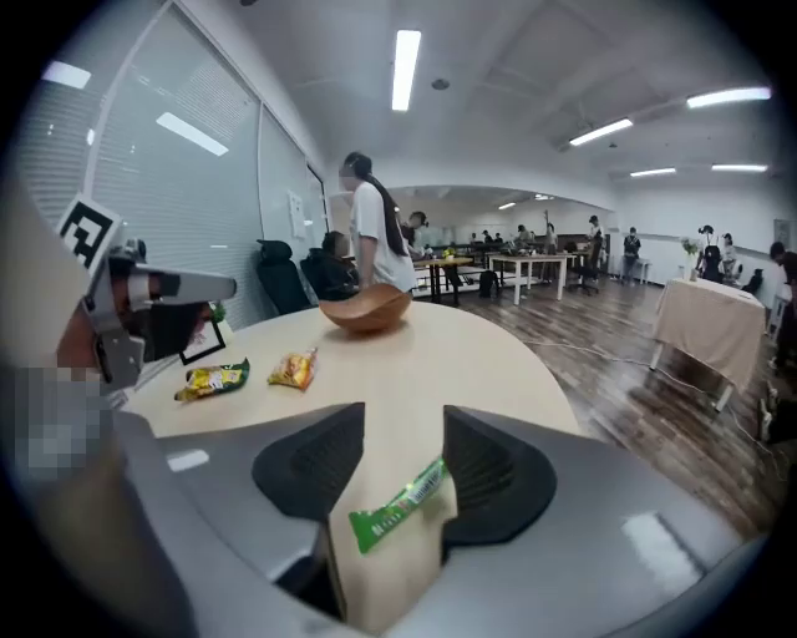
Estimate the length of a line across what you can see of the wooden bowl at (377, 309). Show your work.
Actual size ~ 18.1 cm
Opposite edges: (333, 321), (411, 296)
Size in the image = sqrt((411 - 333)**2 + (321 - 296)**2) = 82 px
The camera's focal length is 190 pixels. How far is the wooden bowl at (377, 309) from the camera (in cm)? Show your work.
Depth = focal length * actual size / size in the image = 190 * 18.1 / 82 = 41.9 cm
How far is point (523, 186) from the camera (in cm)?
299.4
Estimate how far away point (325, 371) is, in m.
0.32
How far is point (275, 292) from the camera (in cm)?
101.9
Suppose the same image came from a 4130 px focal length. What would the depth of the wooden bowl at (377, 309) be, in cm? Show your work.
Depth = focal length * actual size / size in the image = 4130 * 18.1 / 82 = 911.6 cm
